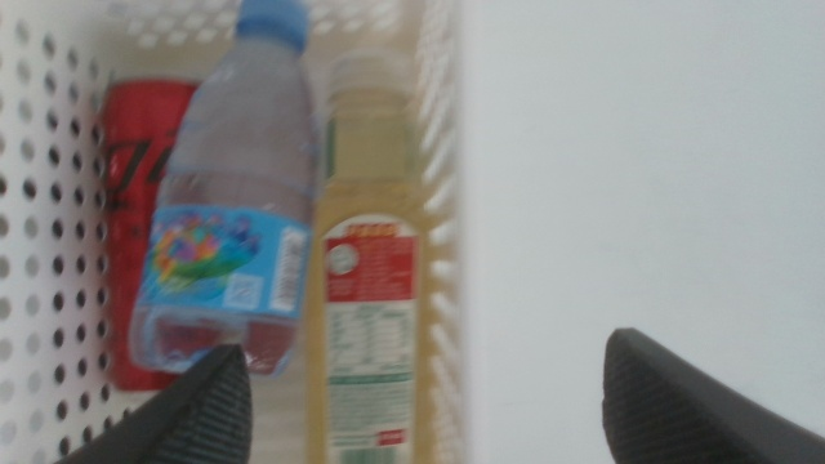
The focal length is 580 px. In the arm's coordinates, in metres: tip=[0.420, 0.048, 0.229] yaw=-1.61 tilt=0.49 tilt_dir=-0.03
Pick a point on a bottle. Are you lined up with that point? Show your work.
Bottle: pixel (224, 268)
Going straight down, the gripper lands at: (429, 325)
Offset right in the picture ~ -0.078 m
Offset up in the picture ~ 0.030 m
Picture right, in the arm's axes = (cos(yaw), sin(yaw)) = (cos(-1.61), sin(-1.61)) = (-0.039, -0.999)
Picture up, in the arm's axes = (-sin(yaw), cos(yaw)) = (0.999, -0.039)
Move = offset right * picture right + offset up * picture up = -0.078 * (-0.039, -0.999) + 0.030 * (0.999, -0.039) = (0.033, 0.077) m
Target = tip + move = (0.420, 0.048) + (0.033, 0.077) = (0.453, 0.125) m
Length of the move = sqrt(0.033**2 + 0.077**2) = 0.084 m
Lined up (within 0.02 m)? 0.084 >= 0.02, so no
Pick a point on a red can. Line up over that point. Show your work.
Red can: pixel (145, 108)
Going straight down, the gripper lands at: (429, 325)
Offset right in the picture ~ -0.126 m
Offset up in the picture ~ 0.106 m
Picture right, in the arm's axes = (cos(yaw), sin(yaw)) = (cos(-1.61), sin(-1.61)) = (-0.039, -0.999)
Picture up, in the arm's axes = (-sin(yaw), cos(yaw)) = (0.999, -0.039)
Move = offset right * picture right + offset up * picture up = -0.126 * (-0.039, -0.999) + 0.106 * (0.999, -0.039) = (0.111, 0.122) m
Target = tip + move = (0.420, 0.048) + (0.111, 0.122) = (0.531, 0.170) m
Length of the move = sqrt(0.111**2 + 0.122**2) = 0.165 m
Lined up already (within 0.02 m)? 0.165 >= 0.02, so no
